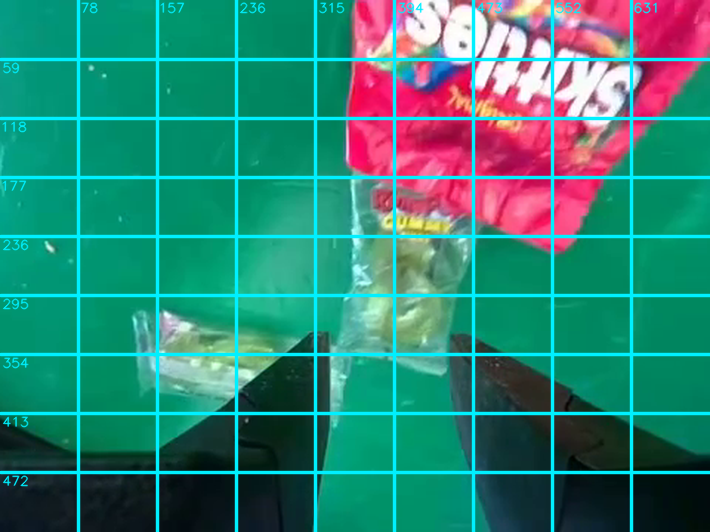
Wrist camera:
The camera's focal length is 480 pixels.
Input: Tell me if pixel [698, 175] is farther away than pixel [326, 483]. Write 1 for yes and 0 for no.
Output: 0
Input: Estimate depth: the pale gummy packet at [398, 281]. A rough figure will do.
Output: 15 cm
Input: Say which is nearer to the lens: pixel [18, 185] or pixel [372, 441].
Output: Pixel [18, 185]
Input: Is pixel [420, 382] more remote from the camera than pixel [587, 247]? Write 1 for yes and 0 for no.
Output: 1
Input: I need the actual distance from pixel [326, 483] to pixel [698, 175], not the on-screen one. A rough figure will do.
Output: 19 cm
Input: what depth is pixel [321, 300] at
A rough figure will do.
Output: 16 cm
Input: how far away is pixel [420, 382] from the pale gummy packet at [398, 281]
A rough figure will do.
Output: 5 cm
